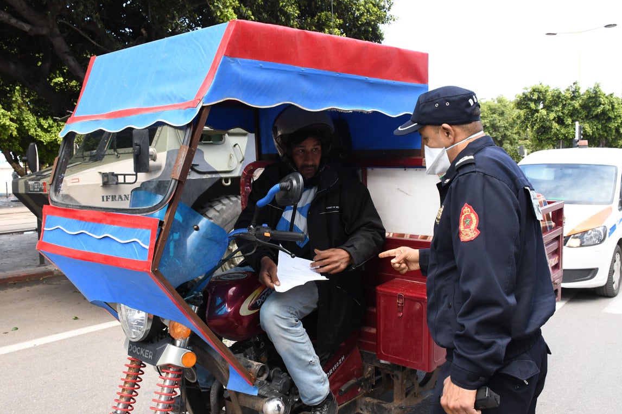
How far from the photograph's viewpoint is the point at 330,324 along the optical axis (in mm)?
2973

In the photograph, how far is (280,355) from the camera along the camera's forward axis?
2.79 metres

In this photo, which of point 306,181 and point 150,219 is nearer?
point 150,219

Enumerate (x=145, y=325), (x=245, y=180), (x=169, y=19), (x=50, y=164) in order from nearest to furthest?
(x=145, y=325) → (x=245, y=180) → (x=169, y=19) → (x=50, y=164)

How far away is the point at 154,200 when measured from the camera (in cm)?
242

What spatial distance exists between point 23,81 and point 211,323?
28.2ft

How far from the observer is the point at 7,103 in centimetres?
1918

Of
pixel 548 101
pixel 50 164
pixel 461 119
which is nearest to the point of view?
pixel 461 119

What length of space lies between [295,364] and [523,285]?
1.31 metres

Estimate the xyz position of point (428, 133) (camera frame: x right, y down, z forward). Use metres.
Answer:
(0.46, -0.29, 2.13)

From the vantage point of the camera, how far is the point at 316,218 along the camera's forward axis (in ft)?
10.1

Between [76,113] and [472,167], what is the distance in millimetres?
2185

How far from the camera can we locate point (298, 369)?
2.76 m

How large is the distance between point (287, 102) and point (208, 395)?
168 centimetres

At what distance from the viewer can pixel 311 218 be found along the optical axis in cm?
307

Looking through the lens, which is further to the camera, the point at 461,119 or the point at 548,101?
the point at 548,101

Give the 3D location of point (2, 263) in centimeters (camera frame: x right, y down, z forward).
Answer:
(-538, 100, 955)

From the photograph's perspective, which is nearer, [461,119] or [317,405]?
[461,119]

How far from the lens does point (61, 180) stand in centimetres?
308

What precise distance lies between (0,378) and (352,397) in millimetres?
3276

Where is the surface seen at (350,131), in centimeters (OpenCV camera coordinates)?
(29, -55, 393)

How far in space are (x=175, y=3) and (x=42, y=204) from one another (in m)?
3.88

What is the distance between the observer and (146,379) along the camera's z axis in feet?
15.2
